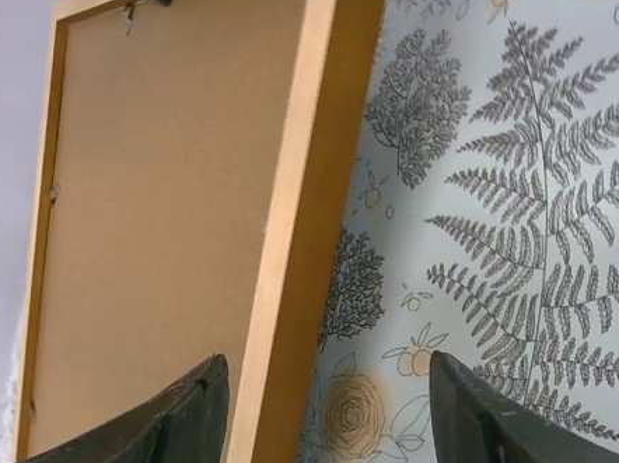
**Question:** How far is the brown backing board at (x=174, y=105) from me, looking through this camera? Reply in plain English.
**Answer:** The brown backing board at (x=174, y=105) is at a depth of 27cm.

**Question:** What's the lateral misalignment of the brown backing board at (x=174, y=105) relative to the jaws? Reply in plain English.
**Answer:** To be in line with the brown backing board at (x=174, y=105), the fingertips should slide 8cm left.

